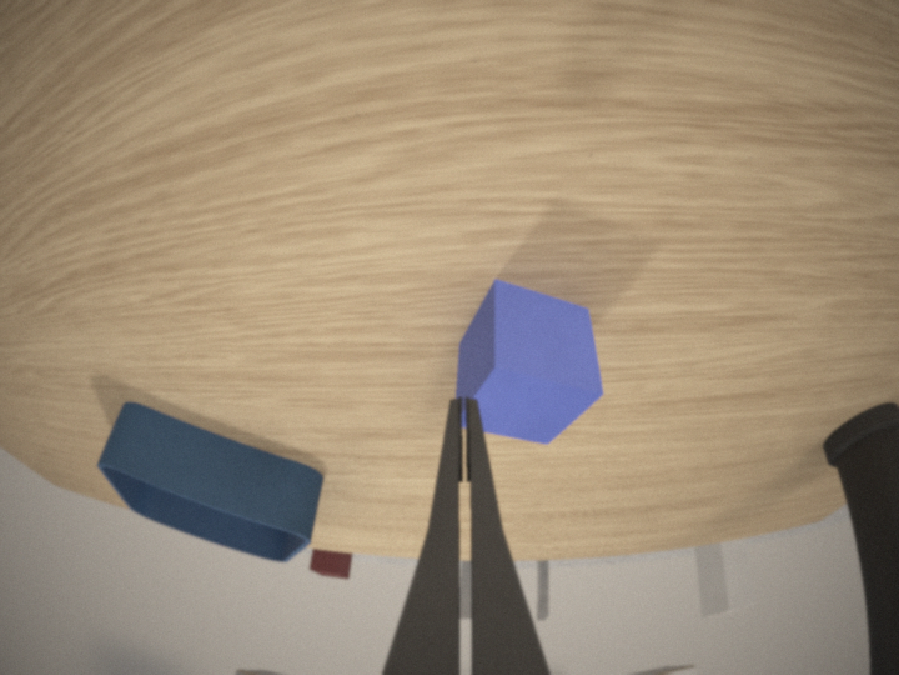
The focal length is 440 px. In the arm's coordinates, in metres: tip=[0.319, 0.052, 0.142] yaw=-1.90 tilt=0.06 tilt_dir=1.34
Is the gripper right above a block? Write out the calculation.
Block: pixel (528, 364)
Where the gripper would land: (472, 253)
Gap right in the image ≈ 0.023 m
Gap up in the image ≈ -0.018 m
Image right, in the arm's axes = (cos(yaw), sin(yaw)) = (cos(-1.90), sin(-1.90)) = (-0.323, -0.946)
Image up, in the arm's axes = (-sin(yaw), cos(yaw)) = (0.946, -0.323)
Move = gap right * image right + gap up * image up = 0.023 * (-0.323, -0.946) + (-0.018) * (0.946, -0.323) = (-0.024, -0.016) m
New position = tip + move = (0.319, 0.052) + (-0.024, -0.016) = (0.295, 0.036) m
Length of the move = sqrt((-0.024)^2 + (-0.016)^2) = 0.029 m
Lined up (within 0.02 m)? 0.029 >= 0.02, so no
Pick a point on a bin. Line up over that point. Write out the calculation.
Bin: pixel (211, 483)
Where the gripper would land: (472, 253)
Gap right in the image ≈ -0.210 m
Gap up in the image ≈ -0.198 m
Image right, in the arm's axes = (cos(yaw), sin(yaw)) = (cos(-1.90), sin(-1.90)) = (-0.323, -0.946)
Image up, in the arm's axes = (-sin(yaw), cos(yaw)) = (0.946, -0.323)
Move = gap right * image right + gap up * image up = -0.210 * (-0.323, -0.946) + (-0.198) * (0.946, -0.323) = (-0.119, 0.263) m
New position = tip + move = (0.319, 0.052) + (-0.119, 0.263) = (0.200, 0.315) m
Length of the move = sqrt((-0.119)^2 + 0.263^2) = 0.289 m
Lined up to begin with (within 0.02 m)? 0.289 >= 0.02, so no
